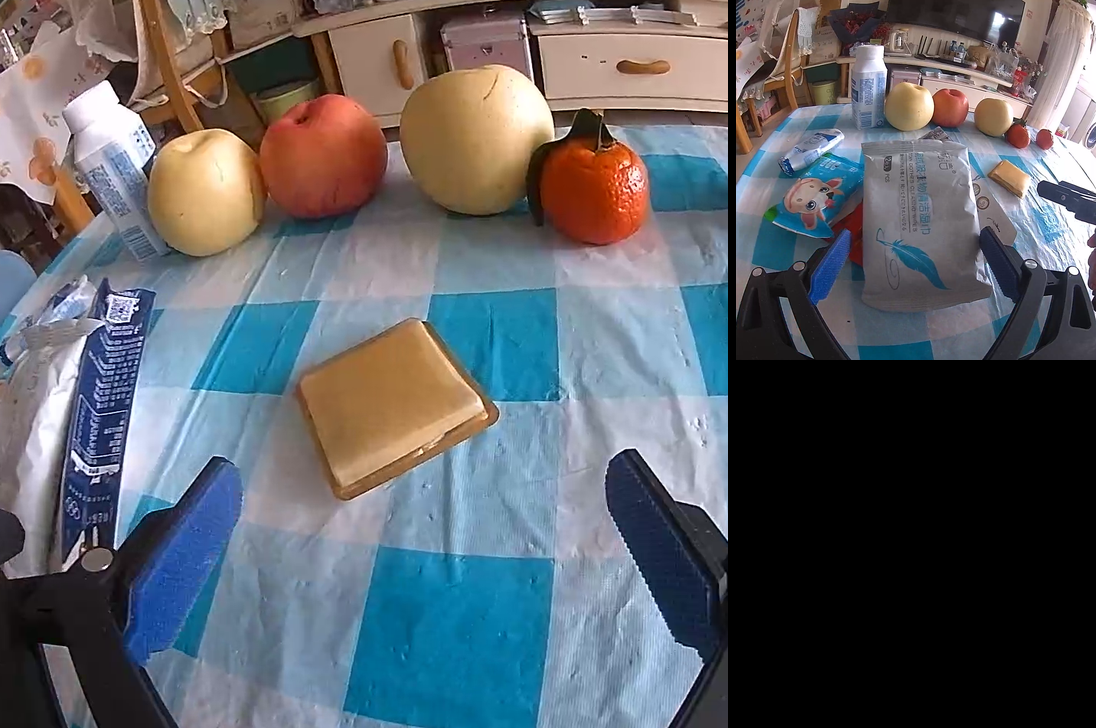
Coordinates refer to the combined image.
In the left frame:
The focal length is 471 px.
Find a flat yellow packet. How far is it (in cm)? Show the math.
Pixel: (391, 420)
Edge pixels: (314, 441), (463, 367)
Size in the image = √((463 − 314)² + (441 − 367)²) = 166 px
Real size ≈ 5.9 cm
Depth = focal length × real size / size in the image = 471 × 5.9 / 166 = 16.7 cm
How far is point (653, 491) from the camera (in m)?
0.086
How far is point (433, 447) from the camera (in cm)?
15.2
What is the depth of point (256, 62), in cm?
121.5
